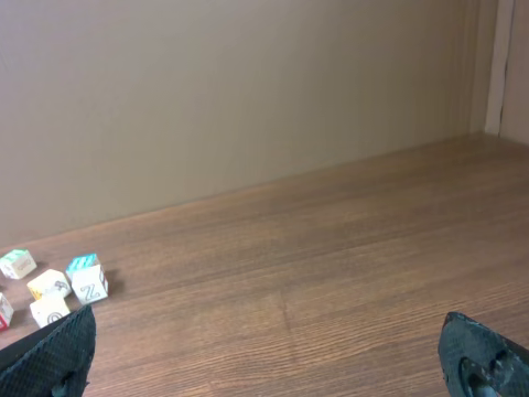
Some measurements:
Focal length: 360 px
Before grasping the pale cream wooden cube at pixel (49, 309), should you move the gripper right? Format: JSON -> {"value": false}
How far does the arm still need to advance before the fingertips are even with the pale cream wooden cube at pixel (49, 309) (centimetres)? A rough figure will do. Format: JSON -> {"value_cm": 22}
